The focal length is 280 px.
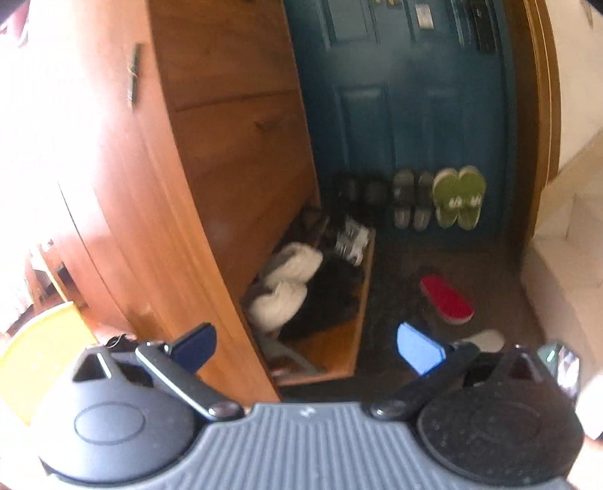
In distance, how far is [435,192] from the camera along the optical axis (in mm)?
1004

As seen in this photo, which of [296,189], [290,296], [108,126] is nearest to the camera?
[108,126]

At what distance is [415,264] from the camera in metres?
1.11

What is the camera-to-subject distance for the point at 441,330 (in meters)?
0.80

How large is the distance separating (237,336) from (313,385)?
0.35m

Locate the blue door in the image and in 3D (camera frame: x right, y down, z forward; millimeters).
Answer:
(407, 93), at (388, -647, 899)

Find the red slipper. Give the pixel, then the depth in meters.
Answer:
(446, 299), 0.876 meters

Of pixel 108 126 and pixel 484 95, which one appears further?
pixel 484 95

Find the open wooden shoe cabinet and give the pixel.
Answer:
(227, 181)

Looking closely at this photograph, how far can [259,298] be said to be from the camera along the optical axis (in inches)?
20.87

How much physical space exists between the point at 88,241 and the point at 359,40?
1.14 metres

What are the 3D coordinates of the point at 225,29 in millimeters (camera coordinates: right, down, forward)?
(-148, -414, 359)

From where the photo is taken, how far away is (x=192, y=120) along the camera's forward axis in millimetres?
331

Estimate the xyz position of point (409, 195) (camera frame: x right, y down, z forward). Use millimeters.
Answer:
(409, -261, 1063)

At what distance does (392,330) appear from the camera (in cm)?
84.6

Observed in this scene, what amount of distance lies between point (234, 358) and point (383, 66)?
1.09 metres

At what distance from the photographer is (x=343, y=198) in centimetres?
115.4

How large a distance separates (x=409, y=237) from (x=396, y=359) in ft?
2.09

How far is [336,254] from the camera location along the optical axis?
79.3 centimetres

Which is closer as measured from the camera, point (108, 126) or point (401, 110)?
point (108, 126)
